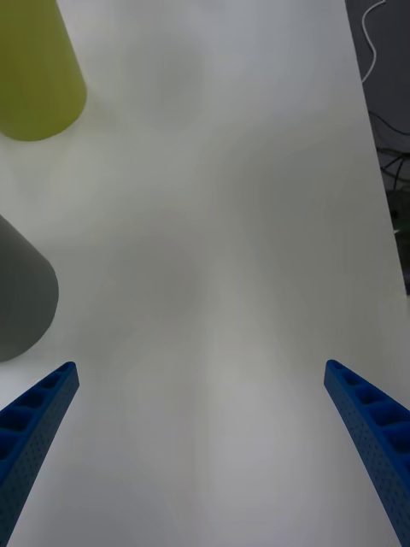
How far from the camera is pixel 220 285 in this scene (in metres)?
0.42

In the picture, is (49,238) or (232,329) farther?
(49,238)

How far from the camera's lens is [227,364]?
1.290 ft

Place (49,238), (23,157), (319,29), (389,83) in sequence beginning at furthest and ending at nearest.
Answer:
(389,83) → (319,29) → (23,157) → (49,238)

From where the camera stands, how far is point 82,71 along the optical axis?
553 mm

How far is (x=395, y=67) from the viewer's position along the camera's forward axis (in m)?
1.48

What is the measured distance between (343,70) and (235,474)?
59.3 centimetres

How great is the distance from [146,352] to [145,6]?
23.91 inches

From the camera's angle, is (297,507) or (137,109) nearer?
(297,507)

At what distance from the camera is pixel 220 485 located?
35.4 cm

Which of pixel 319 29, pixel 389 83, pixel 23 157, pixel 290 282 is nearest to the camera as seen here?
pixel 290 282

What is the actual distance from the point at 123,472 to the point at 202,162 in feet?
1.33

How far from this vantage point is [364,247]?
43.1cm

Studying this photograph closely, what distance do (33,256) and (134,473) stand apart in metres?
0.27

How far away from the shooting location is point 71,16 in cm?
59.6

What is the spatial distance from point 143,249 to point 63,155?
0.20 m

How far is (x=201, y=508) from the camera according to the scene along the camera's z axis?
348 millimetres

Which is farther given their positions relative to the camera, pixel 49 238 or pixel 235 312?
pixel 49 238

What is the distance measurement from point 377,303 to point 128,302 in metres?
0.31

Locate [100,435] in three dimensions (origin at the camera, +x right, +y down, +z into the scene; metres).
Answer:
(-0.116, 0.180, 0.374)

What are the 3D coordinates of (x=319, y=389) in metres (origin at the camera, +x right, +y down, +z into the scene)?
(0.131, 0.130, 0.380)

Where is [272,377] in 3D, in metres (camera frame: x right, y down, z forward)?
(0.080, 0.118, 0.386)

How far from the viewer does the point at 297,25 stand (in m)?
0.56
